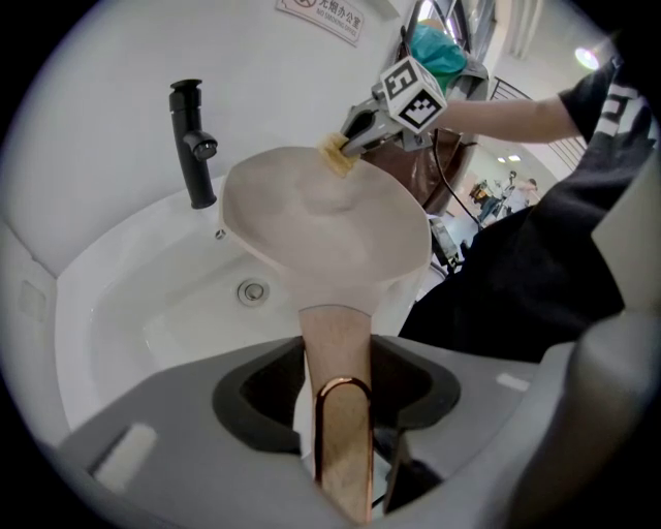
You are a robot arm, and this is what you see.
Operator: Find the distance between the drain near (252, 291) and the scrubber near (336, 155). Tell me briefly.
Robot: Estimated: 30.6 centimetres.
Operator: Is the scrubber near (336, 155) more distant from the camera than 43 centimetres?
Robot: nope
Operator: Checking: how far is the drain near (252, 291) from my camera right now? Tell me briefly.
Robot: Estimated at 28.6 centimetres.
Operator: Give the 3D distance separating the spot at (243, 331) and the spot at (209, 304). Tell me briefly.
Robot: About 8.6 centimetres.
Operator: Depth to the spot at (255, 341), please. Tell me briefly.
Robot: The camera is 24.4 centimetres from the spot at (255, 341).
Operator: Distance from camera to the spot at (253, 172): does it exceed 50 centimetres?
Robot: nope
